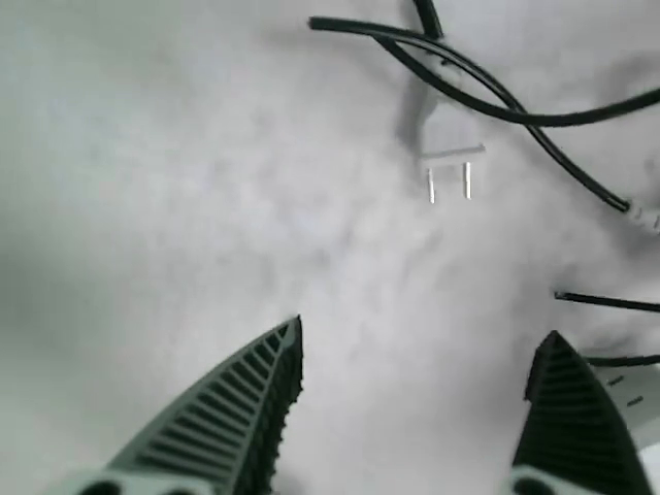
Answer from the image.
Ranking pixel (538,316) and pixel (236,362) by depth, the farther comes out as pixel (538,316).
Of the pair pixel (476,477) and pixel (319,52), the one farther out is pixel (476,477).
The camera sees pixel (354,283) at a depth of 7.5 inches.
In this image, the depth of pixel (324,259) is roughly 7.3 inches.
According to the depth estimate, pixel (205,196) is 6.7 inches from the camera.
